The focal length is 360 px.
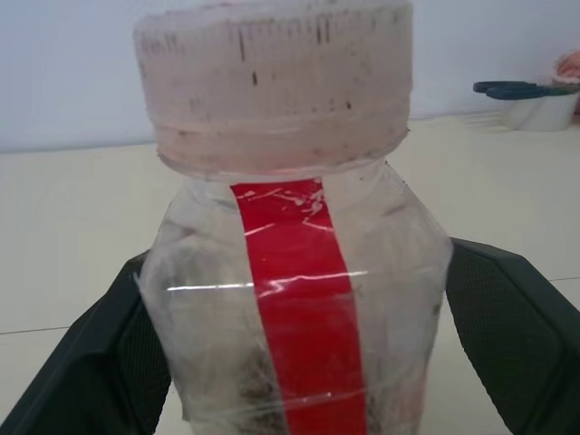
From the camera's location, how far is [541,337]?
61 mm

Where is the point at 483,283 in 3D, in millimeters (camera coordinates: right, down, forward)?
(41, 13, 74)

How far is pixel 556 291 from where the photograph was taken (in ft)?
0.214

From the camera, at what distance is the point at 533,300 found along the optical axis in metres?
0.063

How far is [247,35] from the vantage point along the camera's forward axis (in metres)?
0.080

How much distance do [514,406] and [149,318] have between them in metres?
0.069

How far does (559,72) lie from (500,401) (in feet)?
1.837

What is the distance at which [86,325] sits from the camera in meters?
0.061

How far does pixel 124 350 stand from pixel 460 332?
0.070 meters

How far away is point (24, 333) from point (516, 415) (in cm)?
24.7

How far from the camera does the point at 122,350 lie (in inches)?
2.40

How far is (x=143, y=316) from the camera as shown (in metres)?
0.066

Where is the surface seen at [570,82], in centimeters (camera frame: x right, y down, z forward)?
(36.3, -17.8, 45.4)

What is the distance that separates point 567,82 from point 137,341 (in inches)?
23.12

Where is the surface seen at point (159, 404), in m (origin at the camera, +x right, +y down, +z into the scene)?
(-0.025, 0.035, 0.067)

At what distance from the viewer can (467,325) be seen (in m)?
0.077

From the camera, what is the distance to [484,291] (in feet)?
0.242
